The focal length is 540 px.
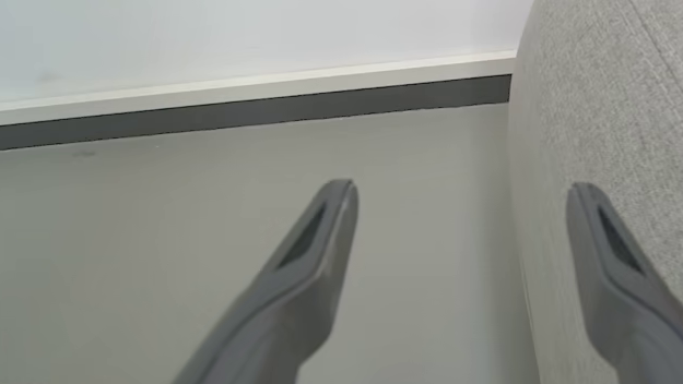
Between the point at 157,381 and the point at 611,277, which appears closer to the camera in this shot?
the point at 611,277

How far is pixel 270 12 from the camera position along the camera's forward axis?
0.539 m

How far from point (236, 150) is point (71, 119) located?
0.655 feet

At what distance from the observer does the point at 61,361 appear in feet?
1.652

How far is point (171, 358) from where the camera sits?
47.3cm

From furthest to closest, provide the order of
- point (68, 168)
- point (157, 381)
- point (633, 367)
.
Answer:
point (68, 168)
point (157, 381)
point (633, 367)

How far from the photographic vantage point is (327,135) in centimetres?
59.6

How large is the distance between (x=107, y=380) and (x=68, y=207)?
0.219 meters

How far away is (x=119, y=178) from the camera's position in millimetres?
635

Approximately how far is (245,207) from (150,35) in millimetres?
203

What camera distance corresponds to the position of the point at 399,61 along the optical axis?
0.570m

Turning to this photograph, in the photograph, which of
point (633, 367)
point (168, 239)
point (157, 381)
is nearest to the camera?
point (633, 367)

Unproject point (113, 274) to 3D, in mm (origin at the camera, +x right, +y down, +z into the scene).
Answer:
(-203, 73, 548)

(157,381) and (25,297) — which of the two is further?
(25,297)

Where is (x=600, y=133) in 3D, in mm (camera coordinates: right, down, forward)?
(86, -18, 164)

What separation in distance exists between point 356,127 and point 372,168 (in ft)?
0.220

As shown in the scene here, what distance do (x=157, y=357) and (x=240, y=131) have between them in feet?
0.840

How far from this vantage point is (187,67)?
601 millimetres

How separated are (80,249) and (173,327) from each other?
6.02 inches

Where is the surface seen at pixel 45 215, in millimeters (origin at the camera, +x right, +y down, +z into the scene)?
(-301, 21, 626)

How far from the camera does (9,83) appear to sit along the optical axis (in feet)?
2.096

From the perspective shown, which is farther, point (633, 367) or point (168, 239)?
point (168, 239)

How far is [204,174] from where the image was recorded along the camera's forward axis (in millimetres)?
605
